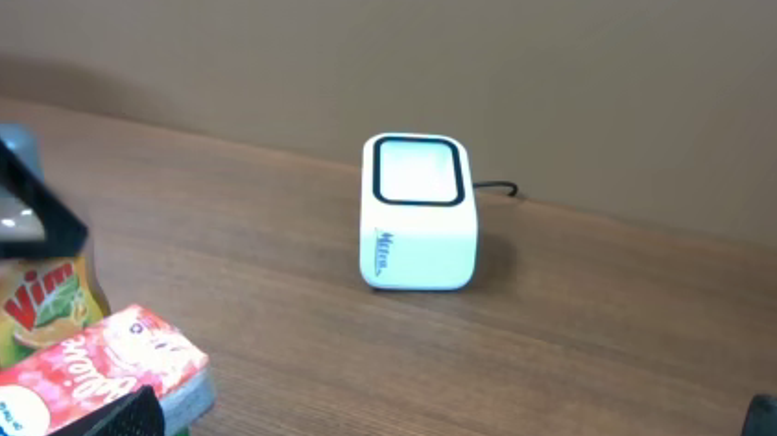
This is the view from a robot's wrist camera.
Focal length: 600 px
If the arm reached for the image centre instead of the yellow bottle at (21, 303), which way would it need to shift to reach the yellow bottle at (21, 303), right or left?
[A] right [B] left
[B] left
If a crop mistakenly cut the small red-and-white carton at (128, 353) out of the photo, which half was removed, right or left?
[A] right [B] left
[B] left
